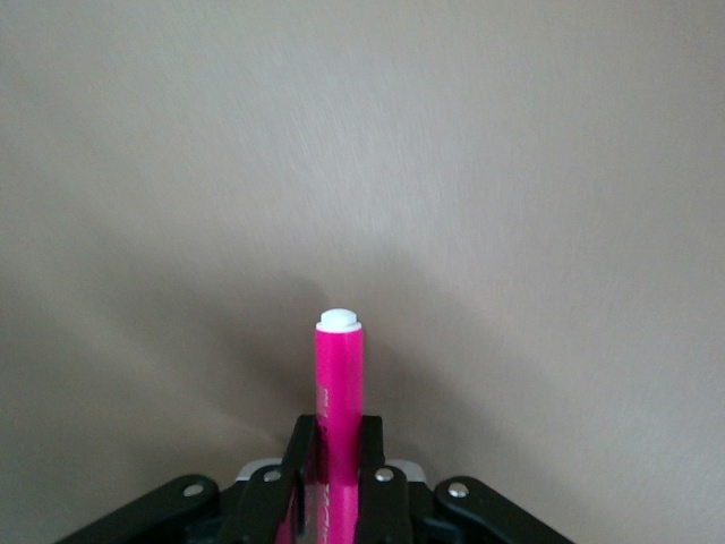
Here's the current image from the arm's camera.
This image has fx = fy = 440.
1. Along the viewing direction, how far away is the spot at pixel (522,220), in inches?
Around 6.6 in.
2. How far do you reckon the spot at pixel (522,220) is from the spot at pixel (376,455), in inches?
Around 4.0 in.
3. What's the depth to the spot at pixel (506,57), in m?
Around 0.164 m.
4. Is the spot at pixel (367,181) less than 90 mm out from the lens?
No.
